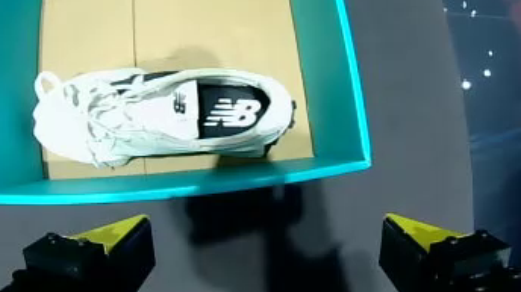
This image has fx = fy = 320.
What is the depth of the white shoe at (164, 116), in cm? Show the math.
True size ~ 7.7 cm
Endpoints: (162, 73), (167, 157)
Size in pixels = sqrt((167 - 162)**2 + (157 - 73)**2) = 84 px
Distance from the camera = focal length * true size / size in pixels = 320 * 7.7 / 84 = 29.3 cm
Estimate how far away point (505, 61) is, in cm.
55.0
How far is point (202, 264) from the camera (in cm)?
36.2
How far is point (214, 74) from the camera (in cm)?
29.8
